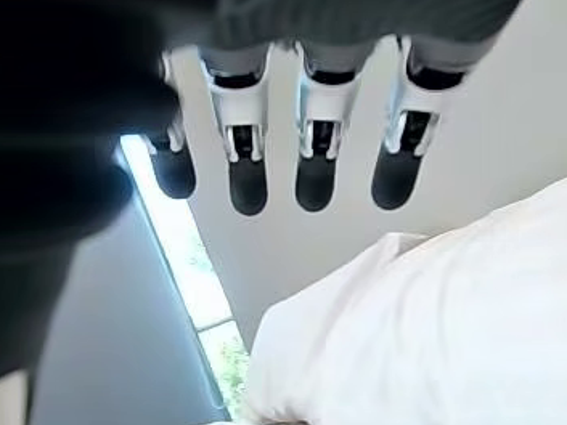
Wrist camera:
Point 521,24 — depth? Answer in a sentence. In camera coordinates, point 521,24 has a depth of 54.9 centimetres.
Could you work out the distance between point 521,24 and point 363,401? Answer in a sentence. distance from point 521,24 to point 363,401 is roughly 41.4 centimetres
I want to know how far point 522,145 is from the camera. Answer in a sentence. The photo places point 522,145 at a depth of 56.5 centimetres.
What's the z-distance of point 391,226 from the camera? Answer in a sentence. The camera is separated from point 391,226 by 78.0 centimetres.
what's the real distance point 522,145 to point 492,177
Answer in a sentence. Measured in 3D, the distance from point 522,145 to point 492,177 is 5.1 centimetres.
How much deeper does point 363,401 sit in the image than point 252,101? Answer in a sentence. The depth of point 363,401 minus the depth of point 252,101 comes out to 36.6 centimetres.
